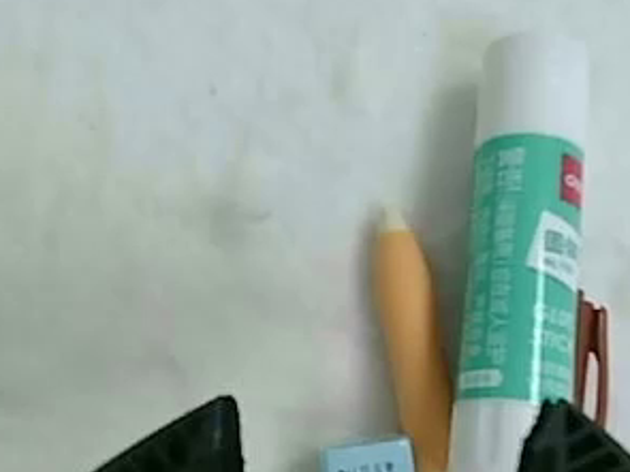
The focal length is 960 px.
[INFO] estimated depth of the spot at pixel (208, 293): 20.0 centimetres.
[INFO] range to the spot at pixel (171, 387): 19.5 centimetres.
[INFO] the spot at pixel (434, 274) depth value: 20.5 centimetres.
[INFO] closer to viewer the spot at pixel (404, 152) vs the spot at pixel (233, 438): The spot at pixel (233, 438).
